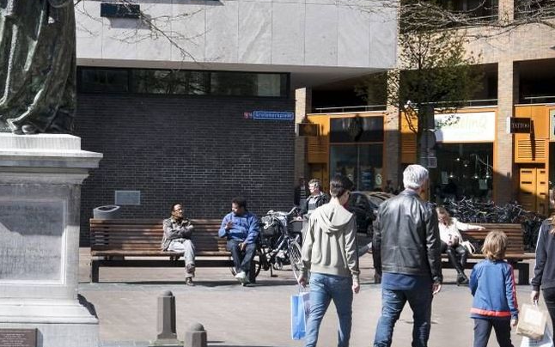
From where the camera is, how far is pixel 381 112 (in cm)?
5223

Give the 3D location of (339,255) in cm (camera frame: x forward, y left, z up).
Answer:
(1026, -54, -71)

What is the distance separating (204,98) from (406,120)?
18.8m

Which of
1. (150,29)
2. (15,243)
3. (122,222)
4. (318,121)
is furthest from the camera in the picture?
(318,121)

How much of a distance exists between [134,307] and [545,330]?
22.9ft

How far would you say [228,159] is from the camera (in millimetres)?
28900

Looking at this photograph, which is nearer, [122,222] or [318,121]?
[122,222]

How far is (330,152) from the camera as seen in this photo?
55705 millimetres

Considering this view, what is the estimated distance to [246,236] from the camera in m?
18.8

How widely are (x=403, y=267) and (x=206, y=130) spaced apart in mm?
19245

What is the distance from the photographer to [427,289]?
989 cm

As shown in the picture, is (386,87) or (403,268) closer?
(403,268)

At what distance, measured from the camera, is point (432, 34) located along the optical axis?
41.6 metres

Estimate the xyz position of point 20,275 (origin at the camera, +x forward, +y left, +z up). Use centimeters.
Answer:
(927, 201, -79)

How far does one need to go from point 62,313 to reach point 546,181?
1445 inches

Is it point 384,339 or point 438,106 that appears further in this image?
point 438,106

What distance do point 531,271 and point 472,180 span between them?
24.9 metres

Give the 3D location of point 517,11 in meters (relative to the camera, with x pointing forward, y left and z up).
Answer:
(21.25, -4.34, 2.93)

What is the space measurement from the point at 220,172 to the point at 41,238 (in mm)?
19517

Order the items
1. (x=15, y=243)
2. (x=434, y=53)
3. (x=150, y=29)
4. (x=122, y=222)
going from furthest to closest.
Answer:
(x=434, y=53) → (x=150, y=29) → (x=122, y=222) → (x=15, y=243)

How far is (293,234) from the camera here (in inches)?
835

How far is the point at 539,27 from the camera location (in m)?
43.4

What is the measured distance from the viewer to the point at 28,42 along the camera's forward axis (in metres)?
9.44
